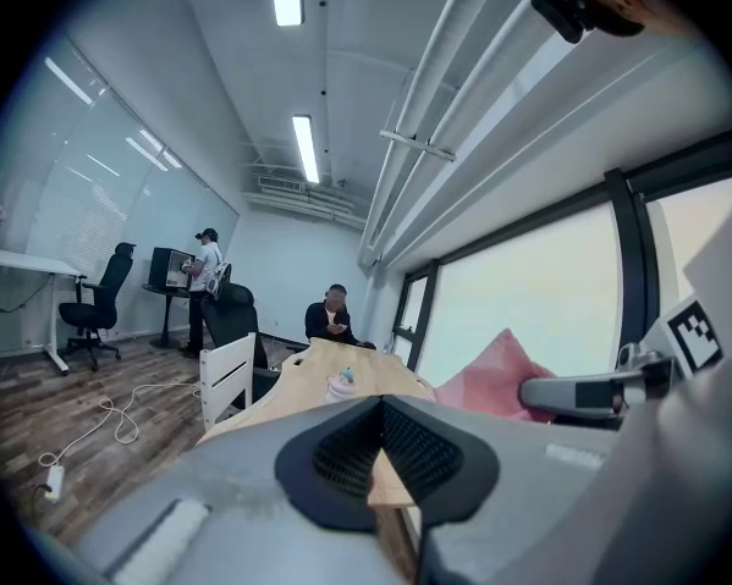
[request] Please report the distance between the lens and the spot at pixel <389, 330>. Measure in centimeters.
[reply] Approximately 267.8 cm
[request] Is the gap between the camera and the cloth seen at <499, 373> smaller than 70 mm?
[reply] No
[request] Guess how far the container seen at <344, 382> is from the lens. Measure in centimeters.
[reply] Approximately 36.1 cm
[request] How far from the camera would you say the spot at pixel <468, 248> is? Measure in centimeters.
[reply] Approximately 134.1 cm
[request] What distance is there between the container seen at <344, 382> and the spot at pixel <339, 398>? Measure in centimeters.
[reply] Approximately 3.5 cm
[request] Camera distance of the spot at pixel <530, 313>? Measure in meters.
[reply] Approximately 0.756 m
